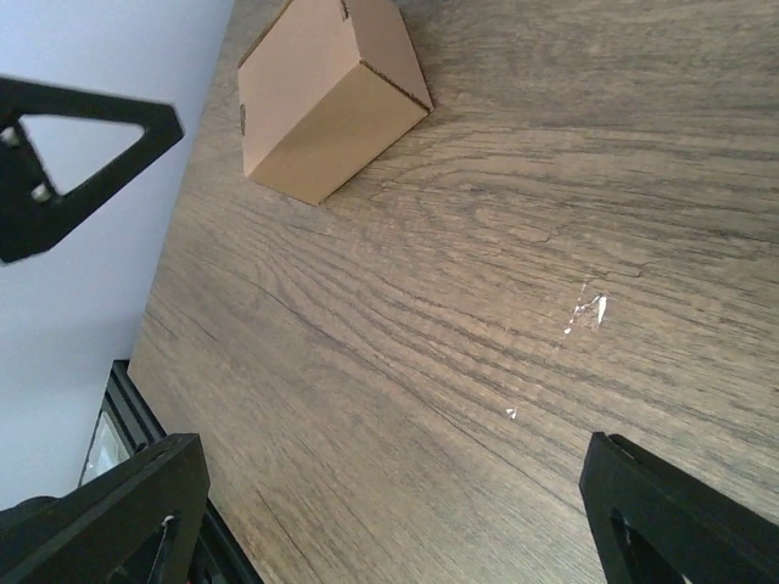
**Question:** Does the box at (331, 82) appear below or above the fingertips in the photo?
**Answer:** Above

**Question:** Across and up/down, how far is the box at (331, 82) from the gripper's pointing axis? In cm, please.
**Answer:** Left: 3.5 centimeters and up: 6.6 centimeters

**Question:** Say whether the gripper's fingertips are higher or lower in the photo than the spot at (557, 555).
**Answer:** Higher

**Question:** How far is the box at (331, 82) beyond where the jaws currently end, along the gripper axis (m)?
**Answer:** 0.211 meters

